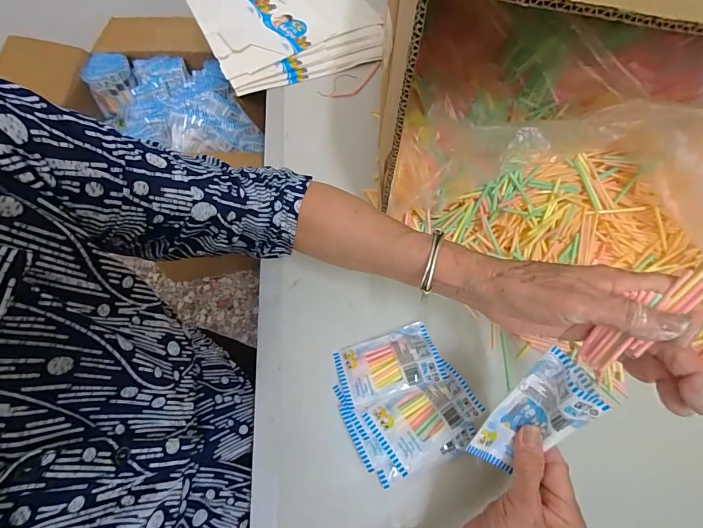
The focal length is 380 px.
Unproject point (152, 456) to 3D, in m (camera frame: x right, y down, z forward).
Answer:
(-0.144, 0.140, 0.279)

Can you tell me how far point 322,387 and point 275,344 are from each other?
6.9cm

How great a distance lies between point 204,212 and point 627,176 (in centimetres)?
47.1

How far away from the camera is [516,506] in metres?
0.272

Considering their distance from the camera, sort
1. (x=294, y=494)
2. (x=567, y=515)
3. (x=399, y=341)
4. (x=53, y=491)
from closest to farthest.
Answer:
(x=53, y=491) < (x=567, y=515) < (x=294, y=494) < (x=399, y=341)

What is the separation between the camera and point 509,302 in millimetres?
266

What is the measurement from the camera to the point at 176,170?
10.65 inches

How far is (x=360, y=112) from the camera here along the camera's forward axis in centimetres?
56.9

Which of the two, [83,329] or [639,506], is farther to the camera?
[639,506]

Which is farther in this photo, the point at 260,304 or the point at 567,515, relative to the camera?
the point at 260,304

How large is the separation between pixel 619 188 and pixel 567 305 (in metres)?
0.307

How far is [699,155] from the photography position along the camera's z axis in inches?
15.07

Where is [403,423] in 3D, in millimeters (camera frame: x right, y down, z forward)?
(49, 150, 361)

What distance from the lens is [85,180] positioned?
22.3 centimetres

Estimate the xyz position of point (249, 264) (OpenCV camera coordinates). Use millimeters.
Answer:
(-304, 3, 1140)

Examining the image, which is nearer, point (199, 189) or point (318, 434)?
point (199, 189)

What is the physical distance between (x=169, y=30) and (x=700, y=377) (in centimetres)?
97.7

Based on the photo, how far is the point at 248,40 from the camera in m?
0.590

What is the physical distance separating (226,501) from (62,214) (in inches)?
12.08

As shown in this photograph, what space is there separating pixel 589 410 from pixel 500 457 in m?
0.079

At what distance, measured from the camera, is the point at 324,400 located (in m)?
0.390

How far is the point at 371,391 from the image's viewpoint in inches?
15.02

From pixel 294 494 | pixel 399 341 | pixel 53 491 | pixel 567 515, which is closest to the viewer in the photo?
pixel 53 491
